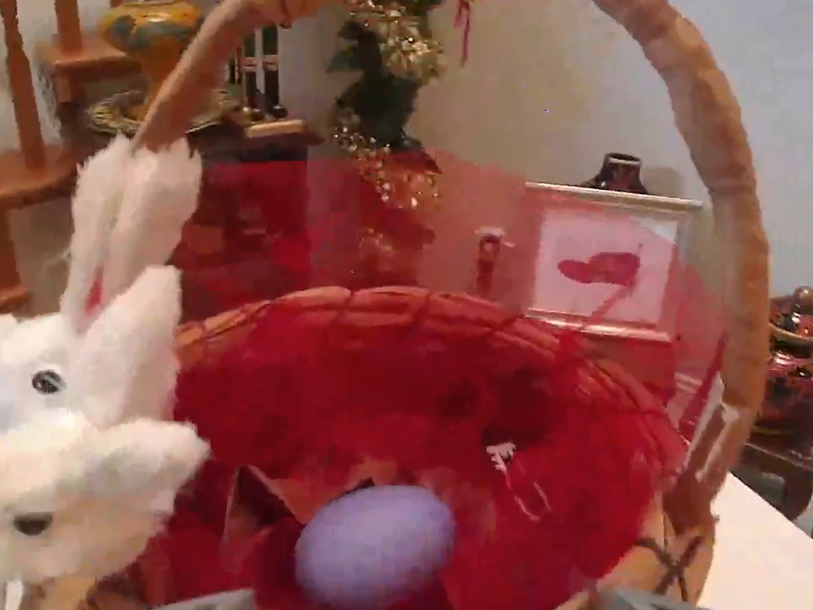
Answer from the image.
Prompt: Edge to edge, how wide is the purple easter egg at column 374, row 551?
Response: A grasp on the purple easter egg at column 374, row 551 requires a jaw opening of about 5.3 cm.

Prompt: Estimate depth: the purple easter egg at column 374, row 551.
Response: From the lens, the purple easter egg at column 374, row 551 is about 24.2 cm away.

